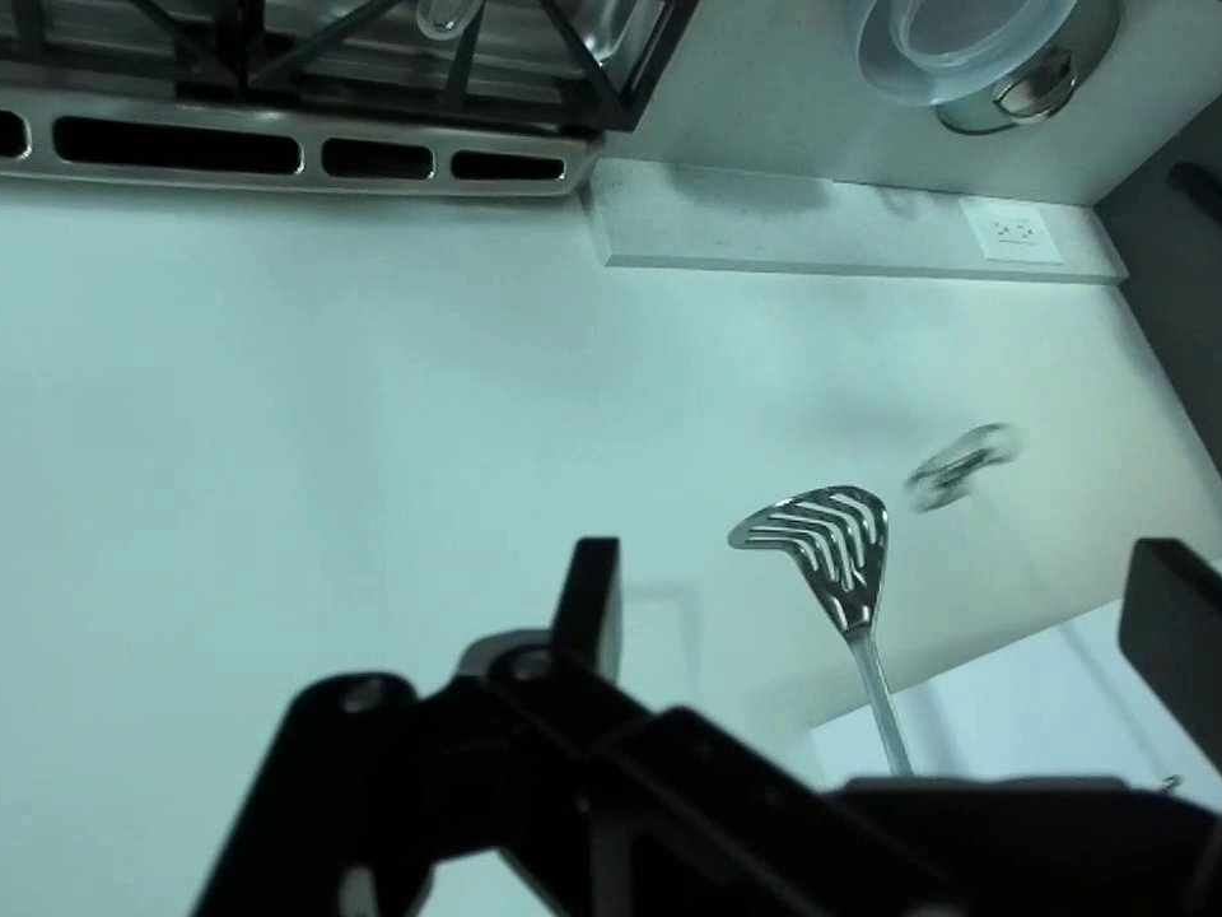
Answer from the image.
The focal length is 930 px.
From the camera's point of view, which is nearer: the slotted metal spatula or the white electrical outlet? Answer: the slotted metal spatula
